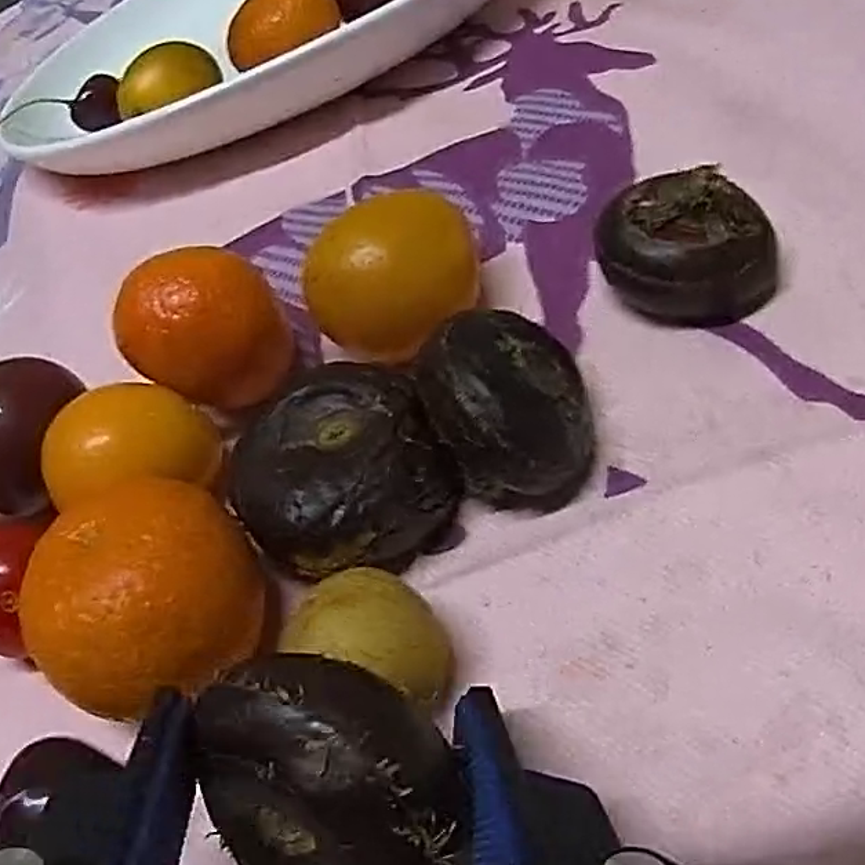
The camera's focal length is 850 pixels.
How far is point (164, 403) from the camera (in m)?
0.17
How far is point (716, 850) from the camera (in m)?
0.10
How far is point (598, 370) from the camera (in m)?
0.17
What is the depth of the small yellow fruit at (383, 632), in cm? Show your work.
Physical size ≈ 2.5 cm
Edge pixels: (305, 599), (452, 661)
Size in pixels = √((452 - 305)² + (661 - 599)²) = 160 px
Distance = focal length × physical size / size in pixels = 850 × 2.5 / 160 = 13.3 cm
